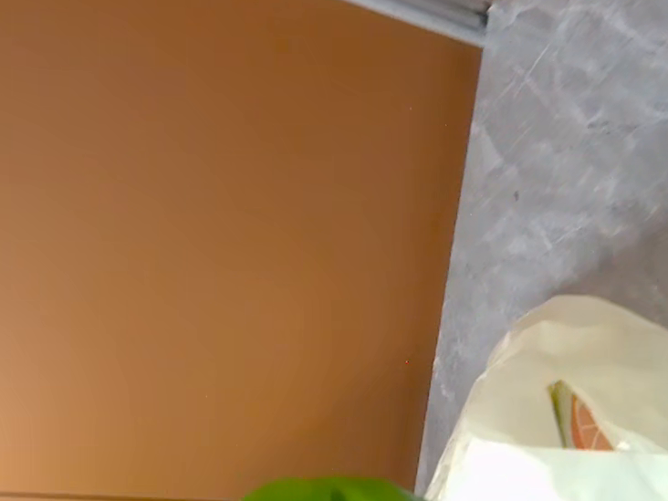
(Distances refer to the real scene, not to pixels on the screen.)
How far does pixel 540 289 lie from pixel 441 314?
188 mm

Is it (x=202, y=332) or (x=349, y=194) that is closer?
(x=202, y=332)

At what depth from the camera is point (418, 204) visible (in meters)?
0.82

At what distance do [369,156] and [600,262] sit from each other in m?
0.35

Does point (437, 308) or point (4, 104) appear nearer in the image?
point (4, 104)

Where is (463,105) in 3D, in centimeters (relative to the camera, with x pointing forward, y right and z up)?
(84.8, 17.5, 18.0)

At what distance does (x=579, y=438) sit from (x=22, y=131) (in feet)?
2.04

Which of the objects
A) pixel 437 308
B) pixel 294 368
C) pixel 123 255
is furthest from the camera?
pixel 437 308

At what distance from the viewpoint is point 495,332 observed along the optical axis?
0.64m

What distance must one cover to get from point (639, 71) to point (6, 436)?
707mm

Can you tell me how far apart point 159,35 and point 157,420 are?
0.41 m

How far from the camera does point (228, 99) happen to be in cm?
74.6

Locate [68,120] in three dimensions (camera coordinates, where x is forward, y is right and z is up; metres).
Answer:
(0.687, -0.288, 0.130)

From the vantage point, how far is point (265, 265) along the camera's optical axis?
757 mm

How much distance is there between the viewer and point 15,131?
0.67m

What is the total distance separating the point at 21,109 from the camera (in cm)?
67.1

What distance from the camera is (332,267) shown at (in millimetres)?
785

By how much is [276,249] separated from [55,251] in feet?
0.81

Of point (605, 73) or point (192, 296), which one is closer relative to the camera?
point (605, 73)

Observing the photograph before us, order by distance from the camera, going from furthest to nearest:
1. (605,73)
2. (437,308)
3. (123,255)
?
(437,308)
(123,255)
(605,73)

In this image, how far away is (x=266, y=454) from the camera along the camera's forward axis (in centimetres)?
75.5

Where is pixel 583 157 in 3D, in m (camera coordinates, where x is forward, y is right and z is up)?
(0.571, 0.229, 0.078)

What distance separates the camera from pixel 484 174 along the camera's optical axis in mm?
727
